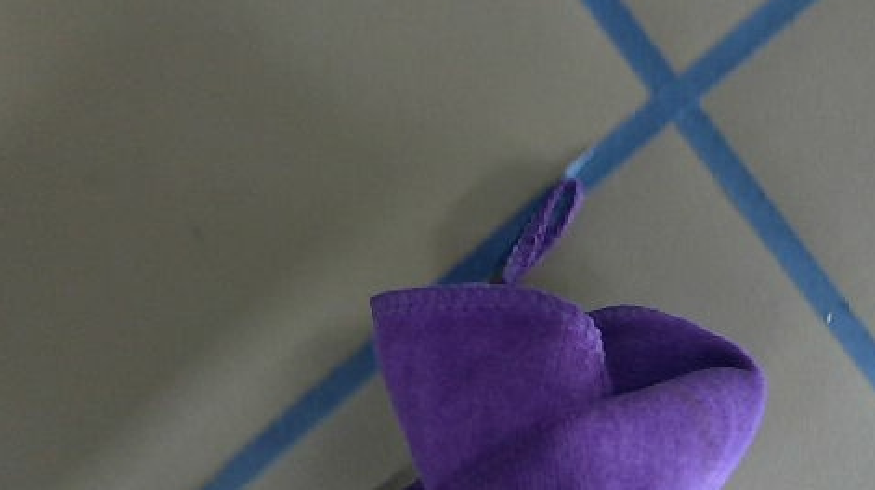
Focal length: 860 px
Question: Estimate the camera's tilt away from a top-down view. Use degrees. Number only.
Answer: 5

